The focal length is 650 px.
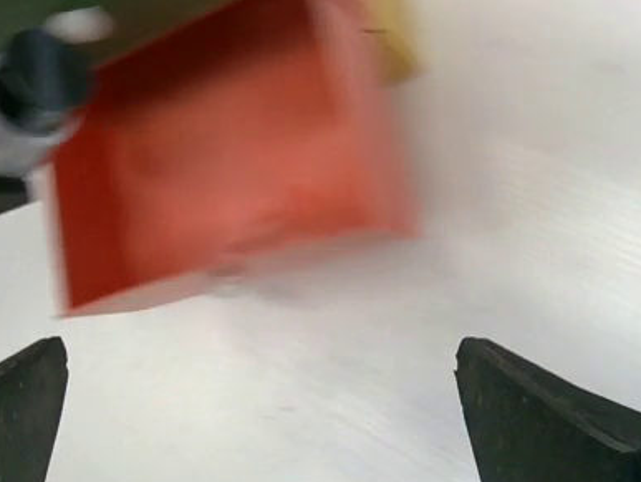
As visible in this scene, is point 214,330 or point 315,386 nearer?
point 315,386

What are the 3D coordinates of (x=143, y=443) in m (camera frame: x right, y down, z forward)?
(-0.130, 0.149, 0.466)

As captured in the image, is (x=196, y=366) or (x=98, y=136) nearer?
(x=98, y=136)

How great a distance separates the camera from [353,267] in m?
0.405

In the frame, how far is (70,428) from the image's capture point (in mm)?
502

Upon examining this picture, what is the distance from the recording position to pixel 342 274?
408mm

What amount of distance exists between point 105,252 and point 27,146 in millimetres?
169

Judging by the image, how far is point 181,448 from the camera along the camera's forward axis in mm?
450

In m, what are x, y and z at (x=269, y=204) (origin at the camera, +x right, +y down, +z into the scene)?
(-0.028, -0.019, 0.349)

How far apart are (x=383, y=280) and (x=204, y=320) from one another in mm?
136

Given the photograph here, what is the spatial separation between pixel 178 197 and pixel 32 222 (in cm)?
23.9

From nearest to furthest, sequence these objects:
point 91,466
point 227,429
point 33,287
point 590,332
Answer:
point 590,332 → point 227,429 → point 91,466 → point 33,287

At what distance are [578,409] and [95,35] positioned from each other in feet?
0.821

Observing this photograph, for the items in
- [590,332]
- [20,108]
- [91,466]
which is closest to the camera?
[20,108]

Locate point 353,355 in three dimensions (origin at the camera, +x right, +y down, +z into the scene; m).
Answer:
(0.019, 0.070, 0.399)

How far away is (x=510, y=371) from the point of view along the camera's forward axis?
4.78 inches

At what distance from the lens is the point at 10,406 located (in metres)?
0.113

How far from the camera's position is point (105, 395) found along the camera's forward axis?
0.489m

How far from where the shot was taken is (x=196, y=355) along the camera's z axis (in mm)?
453

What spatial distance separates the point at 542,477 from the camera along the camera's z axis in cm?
10.6

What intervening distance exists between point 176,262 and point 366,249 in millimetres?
115

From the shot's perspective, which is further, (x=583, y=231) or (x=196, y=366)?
(x=196, y=366)

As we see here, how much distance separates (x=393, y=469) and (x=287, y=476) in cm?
7.2
